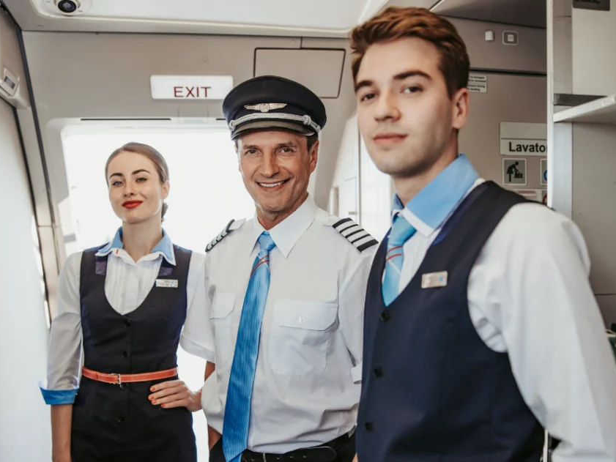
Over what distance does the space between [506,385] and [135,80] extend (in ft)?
7.89

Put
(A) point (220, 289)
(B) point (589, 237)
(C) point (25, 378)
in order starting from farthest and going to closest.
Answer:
(C) point (25, 378) > (A) point (220, 289) > (B) point (589, 237)

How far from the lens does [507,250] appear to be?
3.13 ft

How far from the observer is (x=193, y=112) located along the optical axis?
2817 mm

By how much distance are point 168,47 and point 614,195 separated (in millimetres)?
2170

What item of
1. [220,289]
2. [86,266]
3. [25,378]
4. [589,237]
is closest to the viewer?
[589,237]

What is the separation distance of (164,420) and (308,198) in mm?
1060

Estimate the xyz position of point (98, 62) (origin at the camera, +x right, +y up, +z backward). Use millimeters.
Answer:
(-1110, 892, -2574)

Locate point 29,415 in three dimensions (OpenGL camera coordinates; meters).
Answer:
(-1.50, -1.00, -2.61)

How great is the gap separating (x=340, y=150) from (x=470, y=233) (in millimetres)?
2128

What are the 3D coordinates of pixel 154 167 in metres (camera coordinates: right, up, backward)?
(-0.67, 0.28, -2.12)

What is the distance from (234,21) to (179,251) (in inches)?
47.7

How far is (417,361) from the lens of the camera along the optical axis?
105 centimetres

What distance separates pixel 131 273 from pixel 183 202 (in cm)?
138

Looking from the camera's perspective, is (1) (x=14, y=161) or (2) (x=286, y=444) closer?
(2) (x=286, y=444)

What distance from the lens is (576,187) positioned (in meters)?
1.39

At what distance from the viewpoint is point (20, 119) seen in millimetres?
2676

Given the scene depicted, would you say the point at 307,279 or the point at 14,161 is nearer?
the point at 307,279

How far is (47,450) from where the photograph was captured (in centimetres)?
283

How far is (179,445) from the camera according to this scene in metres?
1.99

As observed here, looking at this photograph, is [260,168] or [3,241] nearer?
[260,168]

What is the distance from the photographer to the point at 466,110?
1157mm

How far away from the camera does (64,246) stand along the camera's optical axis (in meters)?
2.97
